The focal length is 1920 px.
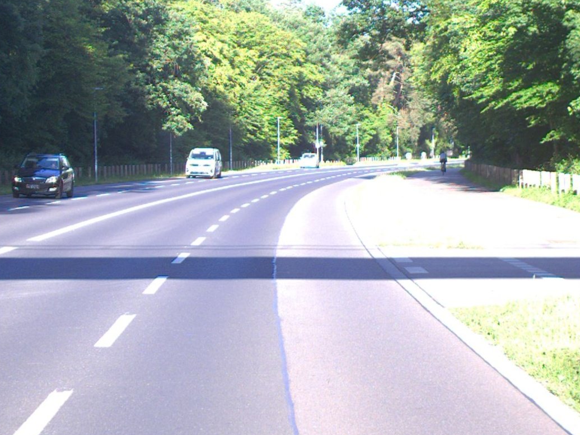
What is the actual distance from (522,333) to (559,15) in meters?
43.0

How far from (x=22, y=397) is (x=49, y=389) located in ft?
1.21

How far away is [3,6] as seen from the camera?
71533mm

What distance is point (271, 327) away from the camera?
56.5ft

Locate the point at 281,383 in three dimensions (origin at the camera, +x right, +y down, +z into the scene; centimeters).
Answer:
(-6, 111, 1294)

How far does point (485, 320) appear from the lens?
1822cm

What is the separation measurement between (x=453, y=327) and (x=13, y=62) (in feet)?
202

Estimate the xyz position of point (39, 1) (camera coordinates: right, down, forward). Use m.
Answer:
(-9.54, -8.18, 72.78)

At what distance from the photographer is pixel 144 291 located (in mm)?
21530

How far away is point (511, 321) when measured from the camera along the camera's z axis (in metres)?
18.0

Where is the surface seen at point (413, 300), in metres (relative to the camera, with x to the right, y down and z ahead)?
(1.34, 0.89, 20.81)

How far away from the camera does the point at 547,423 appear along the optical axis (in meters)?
11.3

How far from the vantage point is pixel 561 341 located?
1590 cm

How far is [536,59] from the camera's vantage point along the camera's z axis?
64.2 meters

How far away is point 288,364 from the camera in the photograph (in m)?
14.3
